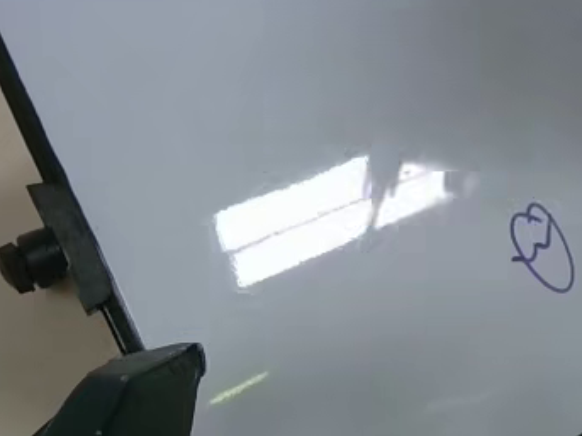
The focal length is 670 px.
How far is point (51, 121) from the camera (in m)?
0.16
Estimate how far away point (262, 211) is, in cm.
18.0
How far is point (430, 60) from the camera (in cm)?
20.6
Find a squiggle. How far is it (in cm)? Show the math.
Position in the image: (545, 248)
Opposite edges: (516, 215), (567, 291)
Apparent size = sqrt((567 - 516)^2 + (291 - 215)^2) = 92 px
True size: about 2.9 cm
Distance = focal length * true size / apparent size = 670 * 2.9 / 92 = 21.1 cm
